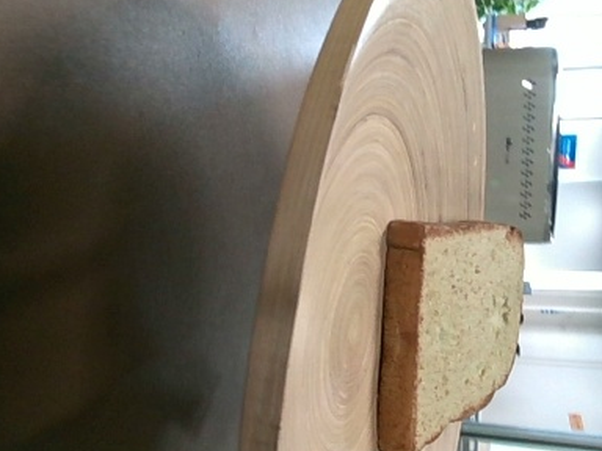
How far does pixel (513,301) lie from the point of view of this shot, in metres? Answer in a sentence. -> Seen from the camera, pixel (513,301) lies at a depth of 0.356 m.
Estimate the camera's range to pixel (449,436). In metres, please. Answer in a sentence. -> The distance from the camera to pixel (449,436) is 0.372 m.
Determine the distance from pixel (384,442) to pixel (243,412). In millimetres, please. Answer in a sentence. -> The 3D distance between pixel (384,442) and pixel (243,412) comes to 195 mm.
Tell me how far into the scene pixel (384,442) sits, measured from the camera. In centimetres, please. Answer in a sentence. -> The estimated depth of pixel (384,442) from the camera is 29.1 cm.
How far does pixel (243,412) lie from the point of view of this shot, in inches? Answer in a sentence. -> In camera coordinates, pixel (243,412) has a depth of 4.6 in.
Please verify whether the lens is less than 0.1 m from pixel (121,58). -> No.
